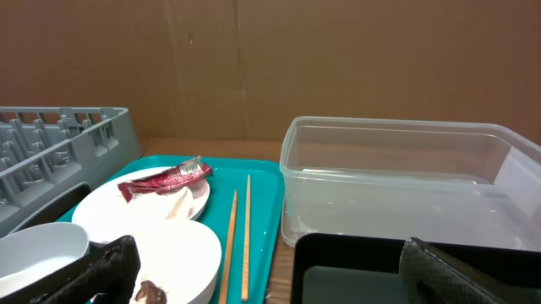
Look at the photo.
Query: how far is the teal tray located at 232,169 in front of gripper along the direction its pointing
Result: ~15.0 in
Query: how far is the hand from the plate located at 102,212 at the finger tips
Result: ~15.3 in
Query: Which way must you shift to be aligned with the teal tray: left or right?
Result: Left
Query: right shift needed to reach the thin wooden chopstick located at 224,287? Return a boolean.
Result: False
